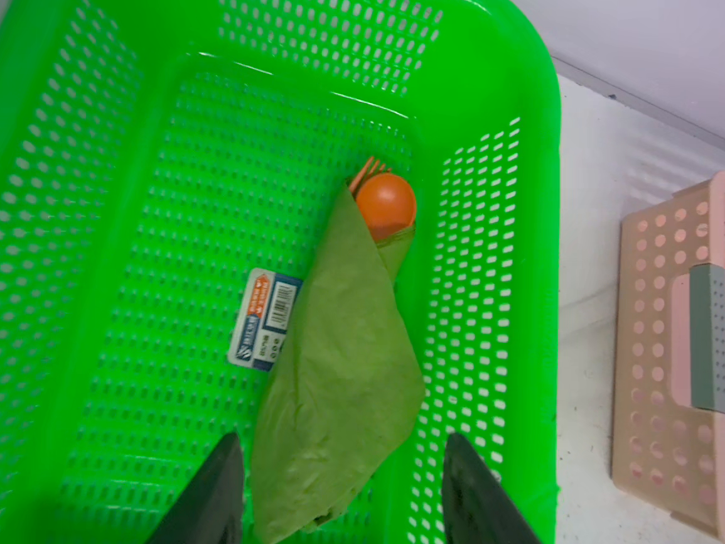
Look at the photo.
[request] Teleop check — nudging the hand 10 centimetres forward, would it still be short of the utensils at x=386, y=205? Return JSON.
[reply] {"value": true}
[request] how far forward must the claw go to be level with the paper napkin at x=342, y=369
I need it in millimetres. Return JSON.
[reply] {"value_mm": 116}
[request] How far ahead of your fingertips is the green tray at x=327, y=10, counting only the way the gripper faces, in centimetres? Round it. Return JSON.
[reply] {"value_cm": 22}
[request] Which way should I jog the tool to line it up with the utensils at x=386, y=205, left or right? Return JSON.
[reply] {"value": "right"}
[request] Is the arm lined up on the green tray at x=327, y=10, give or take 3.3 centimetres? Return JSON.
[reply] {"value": false}
